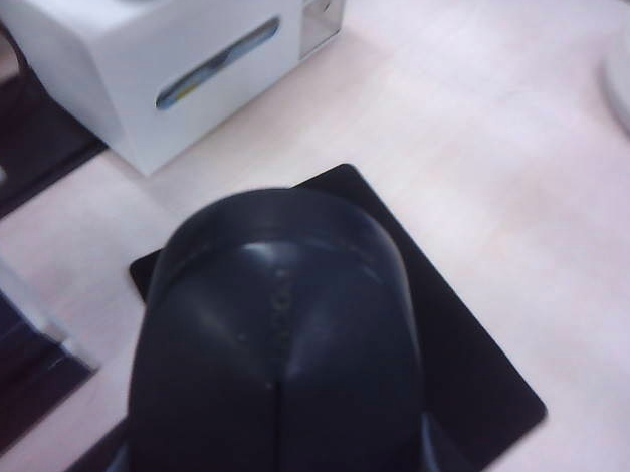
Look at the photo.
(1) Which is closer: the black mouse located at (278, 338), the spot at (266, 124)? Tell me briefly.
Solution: That's the black mouse located at (278, 338).
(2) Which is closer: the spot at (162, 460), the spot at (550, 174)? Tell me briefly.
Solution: That's the spot at (162, 460).
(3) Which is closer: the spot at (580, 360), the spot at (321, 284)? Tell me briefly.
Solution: That's the spot at (321, 284).
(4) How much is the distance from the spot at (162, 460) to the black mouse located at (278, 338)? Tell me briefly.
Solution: It's about 1.3 inches.
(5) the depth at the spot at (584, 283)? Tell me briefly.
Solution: I'd estimate 12.5 inches.
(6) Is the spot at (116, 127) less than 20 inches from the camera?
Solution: yes
